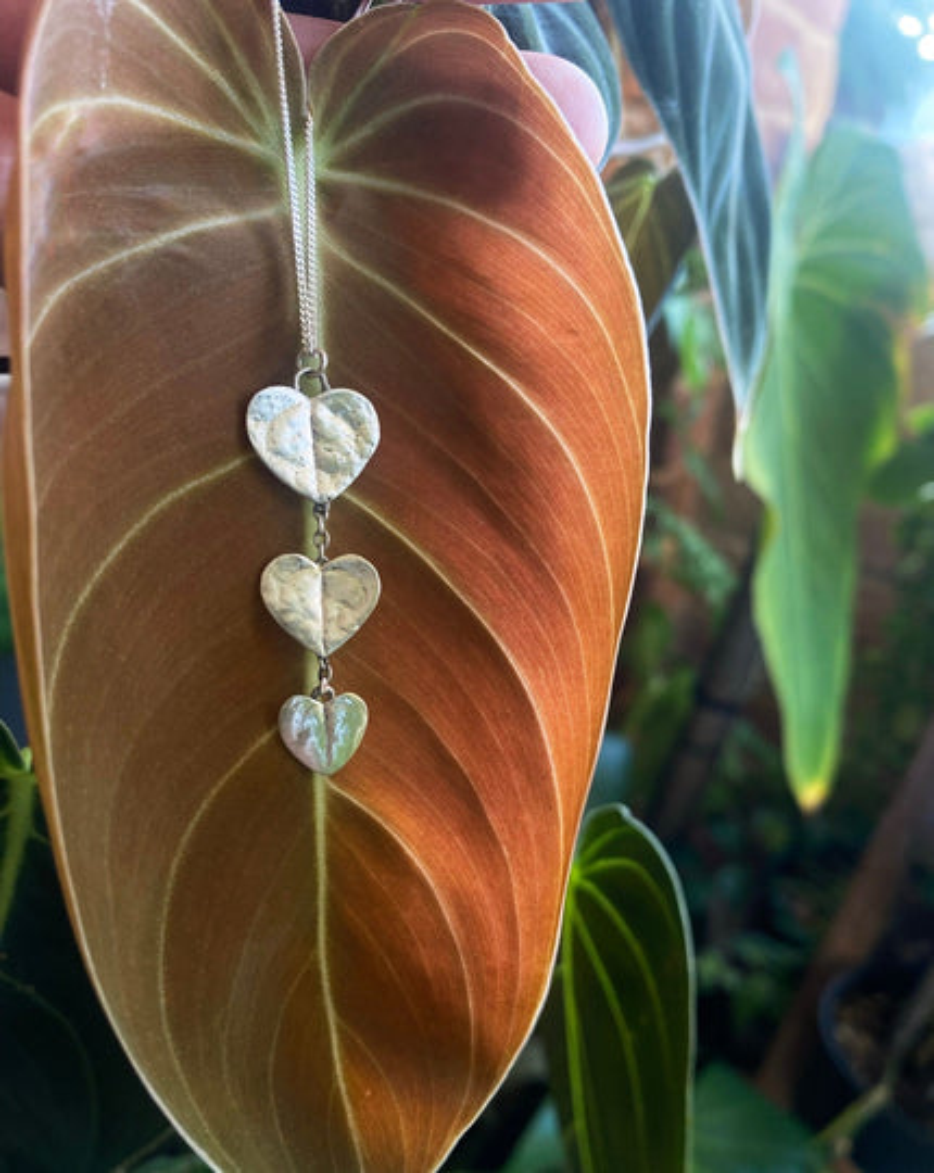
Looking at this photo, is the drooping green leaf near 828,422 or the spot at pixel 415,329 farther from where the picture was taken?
drooping green leaf near 828,422
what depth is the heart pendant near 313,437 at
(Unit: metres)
0.204
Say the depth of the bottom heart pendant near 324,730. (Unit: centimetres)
20.9
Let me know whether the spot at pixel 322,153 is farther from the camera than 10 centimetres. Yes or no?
Yes
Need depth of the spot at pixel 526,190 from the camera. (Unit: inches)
8.6
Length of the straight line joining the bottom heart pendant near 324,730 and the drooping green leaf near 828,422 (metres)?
0.292
